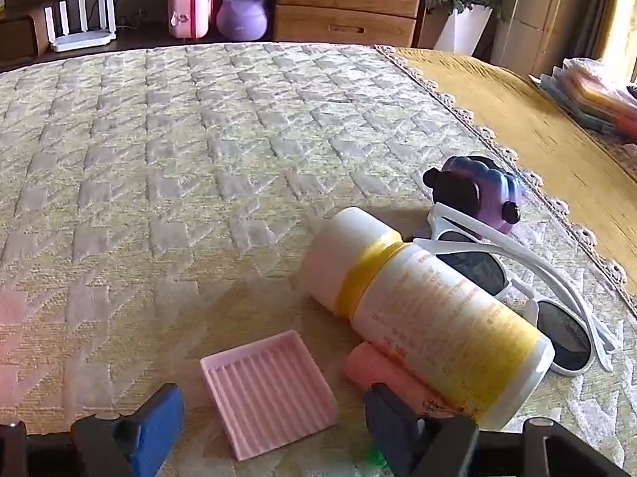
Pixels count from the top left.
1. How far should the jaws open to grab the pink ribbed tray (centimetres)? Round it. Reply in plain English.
I'd say 4 centimetres.
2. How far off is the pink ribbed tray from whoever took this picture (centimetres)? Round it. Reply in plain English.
It's roughly 17 centimetres from the lens.
